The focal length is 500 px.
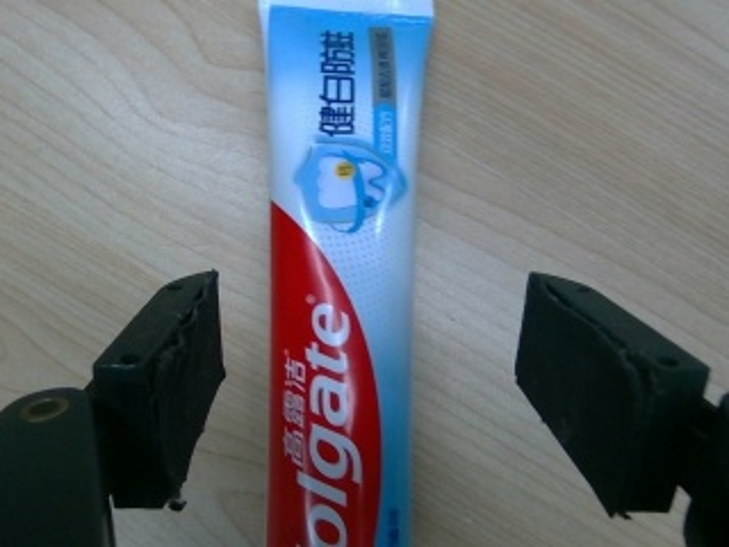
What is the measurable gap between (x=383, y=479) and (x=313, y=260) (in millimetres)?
58

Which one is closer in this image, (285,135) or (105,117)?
(285,135)

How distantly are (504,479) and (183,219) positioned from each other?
0.430 ft

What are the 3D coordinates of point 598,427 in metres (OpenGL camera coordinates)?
(0.035, -0.023, -0.077)

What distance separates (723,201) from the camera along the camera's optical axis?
0.174 metres

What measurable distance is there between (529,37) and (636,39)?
1.48 inches

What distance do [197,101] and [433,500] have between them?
0.151 m

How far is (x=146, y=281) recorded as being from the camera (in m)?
0.156

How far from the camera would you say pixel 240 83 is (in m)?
0.168

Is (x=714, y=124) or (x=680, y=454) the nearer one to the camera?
(x=680, y=454)

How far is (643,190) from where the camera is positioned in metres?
0.173

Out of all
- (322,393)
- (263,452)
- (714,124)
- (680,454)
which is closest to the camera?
(680,454)

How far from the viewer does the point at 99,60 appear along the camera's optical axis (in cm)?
16.6

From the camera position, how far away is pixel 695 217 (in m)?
0.173

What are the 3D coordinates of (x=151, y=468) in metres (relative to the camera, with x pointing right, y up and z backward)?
(-0.030, -0.027, -0.067)

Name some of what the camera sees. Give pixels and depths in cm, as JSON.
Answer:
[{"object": "tube", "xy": [347, 172], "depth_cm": 14.0}]

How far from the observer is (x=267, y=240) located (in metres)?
0.161

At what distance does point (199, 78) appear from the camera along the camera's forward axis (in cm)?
16.8
